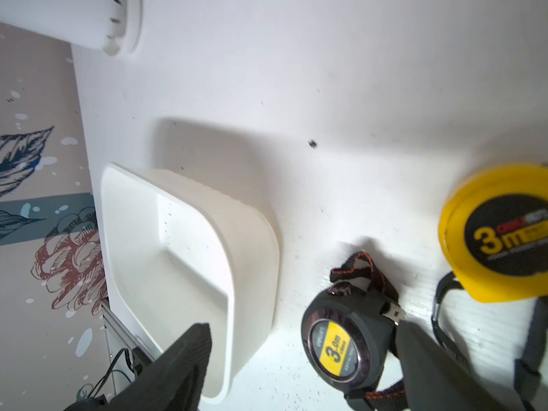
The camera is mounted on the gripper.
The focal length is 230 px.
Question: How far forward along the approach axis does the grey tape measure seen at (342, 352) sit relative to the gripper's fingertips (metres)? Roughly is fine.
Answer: Approximately 0.03 metres.

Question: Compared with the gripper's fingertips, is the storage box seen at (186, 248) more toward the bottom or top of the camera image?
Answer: The storage box seen at (186, 248) is nearer the top of the camera image than the gripper's fingertips.

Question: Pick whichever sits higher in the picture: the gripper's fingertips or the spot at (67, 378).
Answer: In the picture, the gripper's fingertips appear higher than the spot at (67, 378).

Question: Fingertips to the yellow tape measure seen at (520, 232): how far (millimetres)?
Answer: I'd put it at 100 millimetres.

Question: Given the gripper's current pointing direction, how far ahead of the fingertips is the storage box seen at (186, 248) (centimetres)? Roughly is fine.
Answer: 18 centimetres forward.

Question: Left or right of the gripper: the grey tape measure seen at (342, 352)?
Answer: Right.

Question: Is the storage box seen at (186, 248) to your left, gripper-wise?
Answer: Yes

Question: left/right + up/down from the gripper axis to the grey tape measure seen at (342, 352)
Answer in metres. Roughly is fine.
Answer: The gripper should go 0.02 metres right and 0.05 metres down.

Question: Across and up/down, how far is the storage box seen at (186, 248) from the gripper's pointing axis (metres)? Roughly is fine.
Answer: To line the gripper up with the storage box seen at (186, 248) in its own frame, it should move 0.15 metres left and 0.10 metres down.

